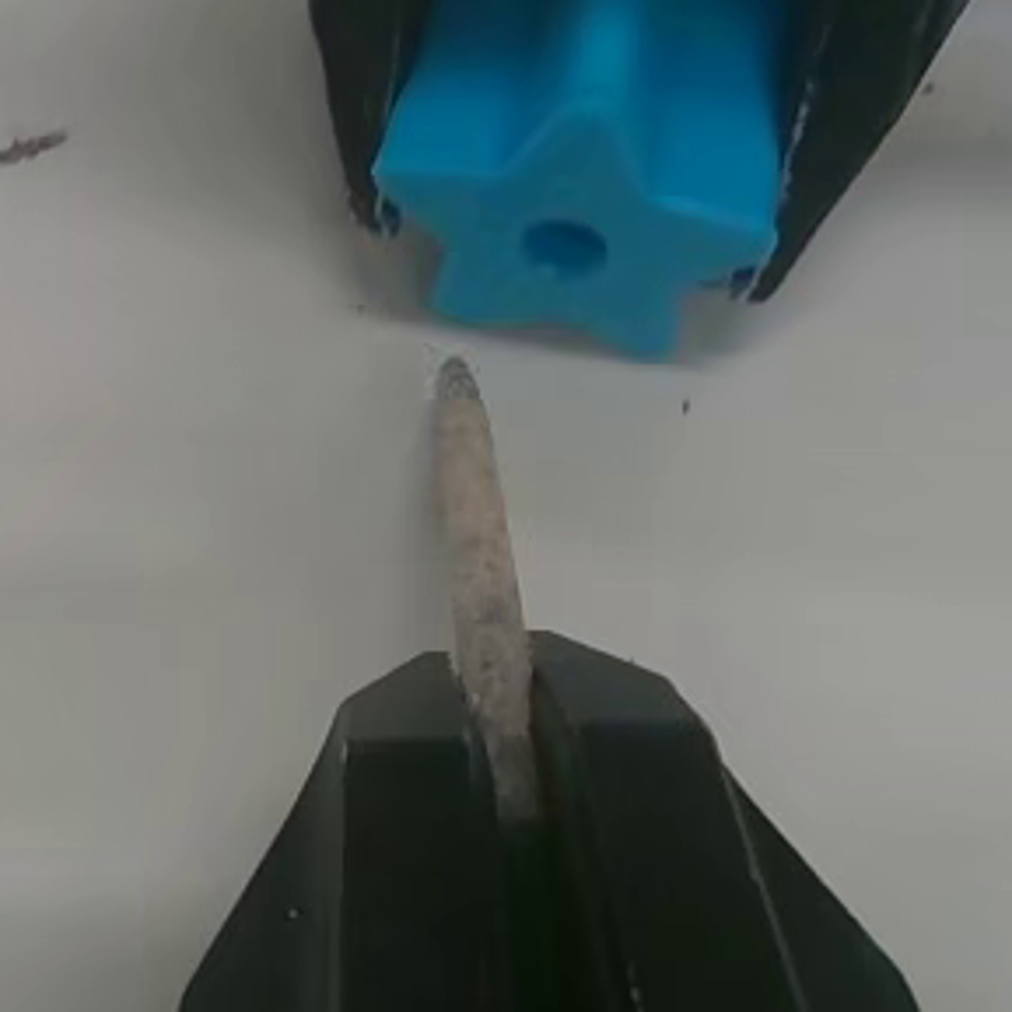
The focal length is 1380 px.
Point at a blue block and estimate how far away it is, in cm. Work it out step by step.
Location: (583, 138)
Opposite edges: (420, 60), (777, 130)
Apparent size = sqrt((777 - 420)**2 + (130 - 60)**2) = 364 px
Physical size ~ 3.0 cm
Depth = focal length * physical size / apparent size = 1380 * 3.0 / 364 = 11.4 cm
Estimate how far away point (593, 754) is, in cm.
7.4
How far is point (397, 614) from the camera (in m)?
0.12
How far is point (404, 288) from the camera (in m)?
0.13
